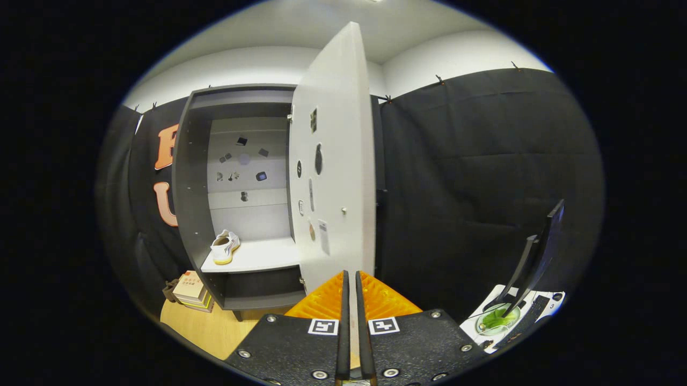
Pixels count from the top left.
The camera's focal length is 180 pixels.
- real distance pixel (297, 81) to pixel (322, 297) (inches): 51.7
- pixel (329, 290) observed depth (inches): 4.3
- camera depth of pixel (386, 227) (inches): 47.8
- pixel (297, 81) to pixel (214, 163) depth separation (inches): 12.8
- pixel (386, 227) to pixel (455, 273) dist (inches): 23.9
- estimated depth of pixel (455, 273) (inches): 30.6
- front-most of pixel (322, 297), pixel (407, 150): pixel (322, 297)
